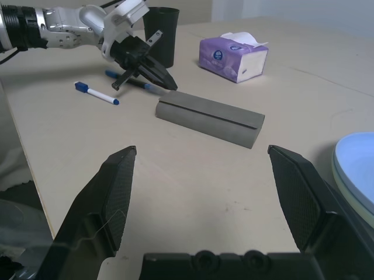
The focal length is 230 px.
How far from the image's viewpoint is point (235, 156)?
0.309m

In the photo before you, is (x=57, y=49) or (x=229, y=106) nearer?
(x=229, y=106)

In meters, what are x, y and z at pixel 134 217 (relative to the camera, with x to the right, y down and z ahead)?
(-0.049, 0.078, 0.229)

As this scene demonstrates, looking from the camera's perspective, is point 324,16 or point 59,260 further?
point 324,16

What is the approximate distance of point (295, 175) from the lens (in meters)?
0.098

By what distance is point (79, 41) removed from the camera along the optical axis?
0.401 metres

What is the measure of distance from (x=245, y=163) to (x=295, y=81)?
1.079ft

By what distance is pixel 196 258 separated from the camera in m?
0.062

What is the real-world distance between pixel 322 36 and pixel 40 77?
97.3 cm

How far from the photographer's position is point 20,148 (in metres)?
1.139

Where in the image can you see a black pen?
[131, 81]

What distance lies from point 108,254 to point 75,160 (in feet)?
0.737

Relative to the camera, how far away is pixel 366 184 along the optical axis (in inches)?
10.46

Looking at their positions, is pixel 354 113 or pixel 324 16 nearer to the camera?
pixel 354 113

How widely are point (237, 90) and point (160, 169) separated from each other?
0.270 metres

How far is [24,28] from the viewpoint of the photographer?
35.6cm

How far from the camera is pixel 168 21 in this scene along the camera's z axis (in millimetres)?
476

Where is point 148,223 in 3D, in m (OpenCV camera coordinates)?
(-0.035, 0.083, 0.225)
